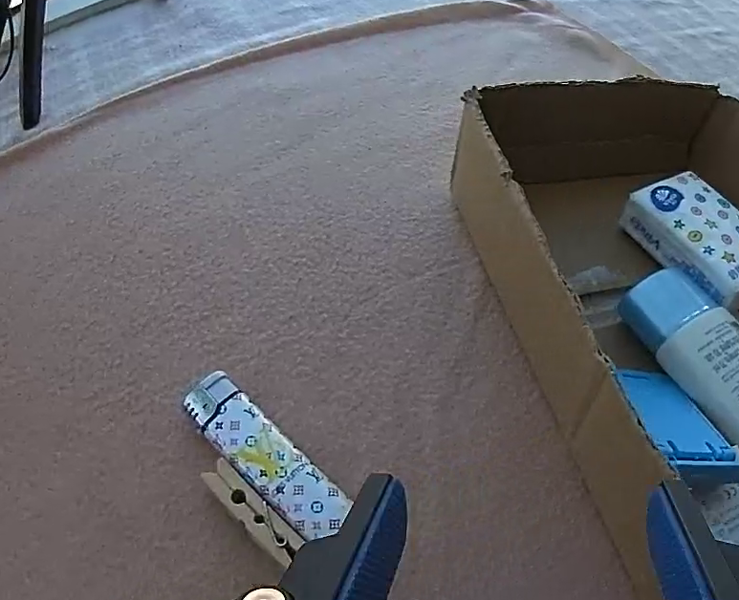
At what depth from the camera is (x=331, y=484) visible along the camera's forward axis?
0.671 ft

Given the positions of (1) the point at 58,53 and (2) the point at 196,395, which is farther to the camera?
(1) the point at 58,53

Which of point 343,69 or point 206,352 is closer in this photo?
point 206,352

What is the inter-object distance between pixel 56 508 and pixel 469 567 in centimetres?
16.6

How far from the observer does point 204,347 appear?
250mm

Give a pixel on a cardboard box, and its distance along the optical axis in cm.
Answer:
[487,218], 25.5 cm

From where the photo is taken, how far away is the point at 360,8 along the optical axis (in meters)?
0.450

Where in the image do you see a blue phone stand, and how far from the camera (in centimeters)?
(678, 428), 18.8 centimeters

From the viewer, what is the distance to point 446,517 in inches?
8.08

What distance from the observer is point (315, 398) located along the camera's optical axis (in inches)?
9.26

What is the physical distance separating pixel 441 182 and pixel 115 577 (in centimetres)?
24.7

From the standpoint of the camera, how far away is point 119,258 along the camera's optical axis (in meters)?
0.280

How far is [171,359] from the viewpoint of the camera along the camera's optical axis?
9.70 inches

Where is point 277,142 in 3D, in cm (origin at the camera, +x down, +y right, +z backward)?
(-9.0, -5.6, -33.2)

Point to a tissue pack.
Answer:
[706,242]

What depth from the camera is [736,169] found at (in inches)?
11.24

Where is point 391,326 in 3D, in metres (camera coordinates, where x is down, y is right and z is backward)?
(0.011, 0.010, -0.257)

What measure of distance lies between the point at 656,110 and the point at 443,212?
13.4cm

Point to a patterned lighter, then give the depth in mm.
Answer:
(267, 457), 210 mm

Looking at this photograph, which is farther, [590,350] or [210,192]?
[210,192]

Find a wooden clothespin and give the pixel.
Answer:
[243, 509]

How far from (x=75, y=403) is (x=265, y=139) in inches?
7.11
